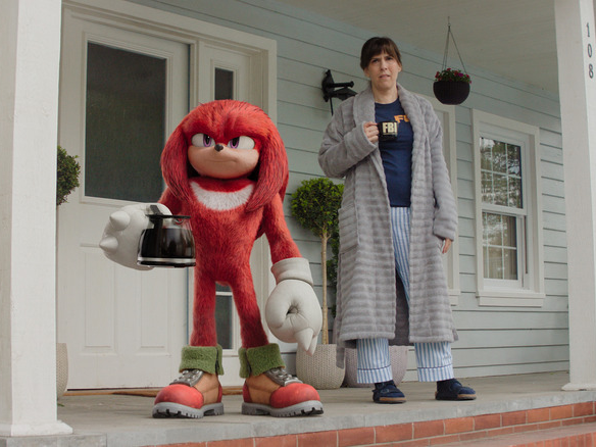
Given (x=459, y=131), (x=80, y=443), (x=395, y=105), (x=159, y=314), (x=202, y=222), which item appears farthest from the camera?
(x=459, y=131)

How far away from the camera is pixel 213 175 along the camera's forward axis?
106 inches

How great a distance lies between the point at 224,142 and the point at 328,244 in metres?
2.72

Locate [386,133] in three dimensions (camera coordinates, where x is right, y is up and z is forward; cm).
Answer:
(35, 36, 328)

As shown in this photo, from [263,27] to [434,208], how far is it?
7.18 feet

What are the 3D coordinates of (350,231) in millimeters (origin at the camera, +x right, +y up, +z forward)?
(213, -31, 3332)

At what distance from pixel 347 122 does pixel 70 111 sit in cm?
160

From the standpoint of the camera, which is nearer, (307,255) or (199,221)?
(199,221)

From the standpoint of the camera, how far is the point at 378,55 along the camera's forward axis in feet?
11.1

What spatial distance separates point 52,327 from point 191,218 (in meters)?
0.67

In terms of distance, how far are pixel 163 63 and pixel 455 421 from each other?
108 inches

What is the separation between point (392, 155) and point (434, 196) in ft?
0.79

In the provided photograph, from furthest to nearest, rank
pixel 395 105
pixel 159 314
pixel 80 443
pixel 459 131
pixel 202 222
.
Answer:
pixel 459 131, pixel 159 314, pixel 395 105, pixel 202 222, pixel 80 443

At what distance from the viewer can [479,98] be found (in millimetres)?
6657

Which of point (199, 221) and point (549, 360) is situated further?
point (549, 360)

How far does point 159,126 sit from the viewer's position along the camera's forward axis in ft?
15.3

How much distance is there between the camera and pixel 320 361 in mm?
4822

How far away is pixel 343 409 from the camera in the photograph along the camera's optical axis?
9.45ft

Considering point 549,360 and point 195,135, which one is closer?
point 195,135

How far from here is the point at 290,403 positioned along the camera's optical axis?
2542 mm

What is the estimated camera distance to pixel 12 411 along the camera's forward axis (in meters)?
2.03

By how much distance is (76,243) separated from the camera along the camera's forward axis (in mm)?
4241

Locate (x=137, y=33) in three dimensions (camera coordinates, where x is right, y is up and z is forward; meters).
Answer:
(-0.89, 1.05, 4.57)
